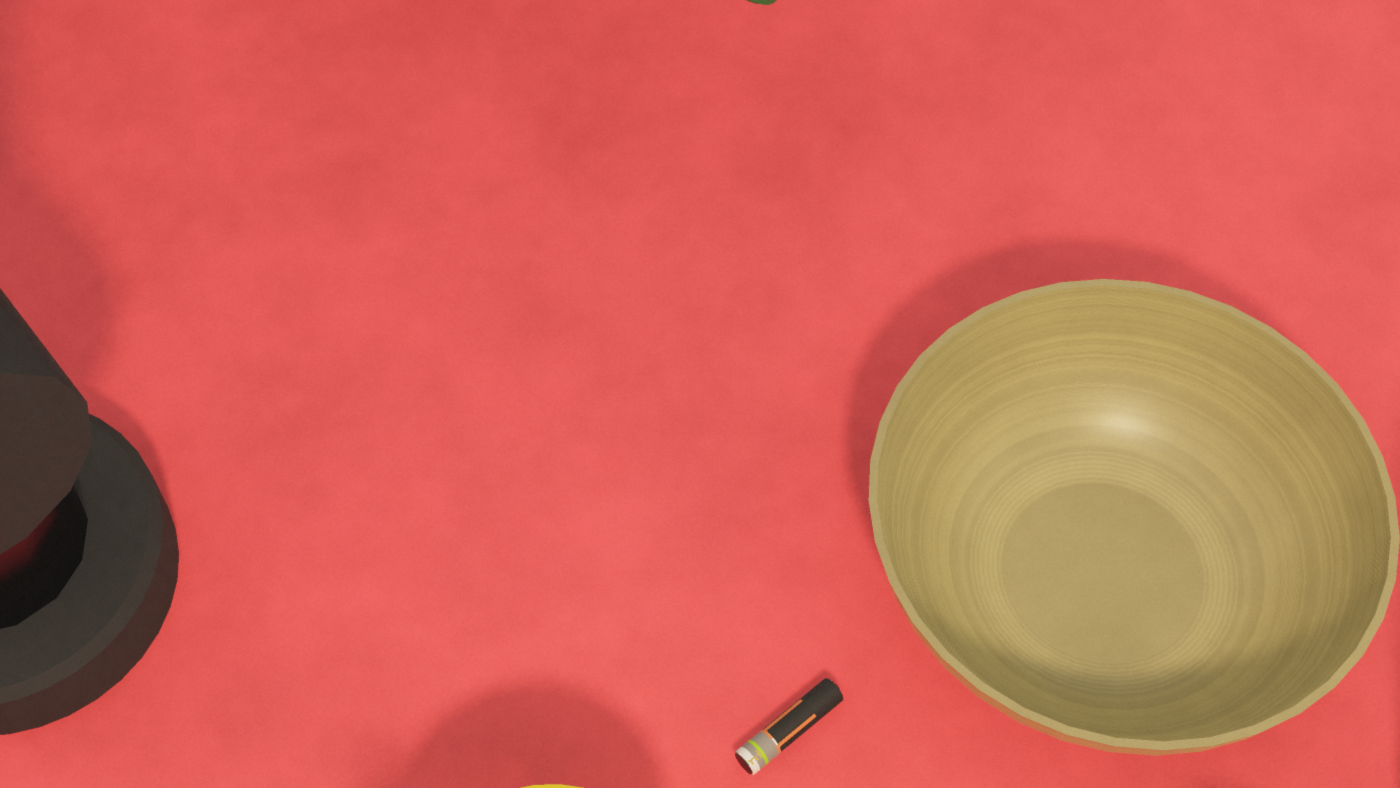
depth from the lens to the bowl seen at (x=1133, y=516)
About 76.1 cm.
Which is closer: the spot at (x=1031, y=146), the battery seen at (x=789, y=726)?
The battery seen at (x=789, y=726).
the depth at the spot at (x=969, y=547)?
About 75.1 cm.
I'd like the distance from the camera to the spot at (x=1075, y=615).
About 74.0 cm.
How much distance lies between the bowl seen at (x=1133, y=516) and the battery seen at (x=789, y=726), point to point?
About 16.0 cm.
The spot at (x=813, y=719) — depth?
About 71.5 cm.
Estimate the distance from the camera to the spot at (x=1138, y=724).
About 70.2 cm.
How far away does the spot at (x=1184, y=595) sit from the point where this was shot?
About 74.4 cm.
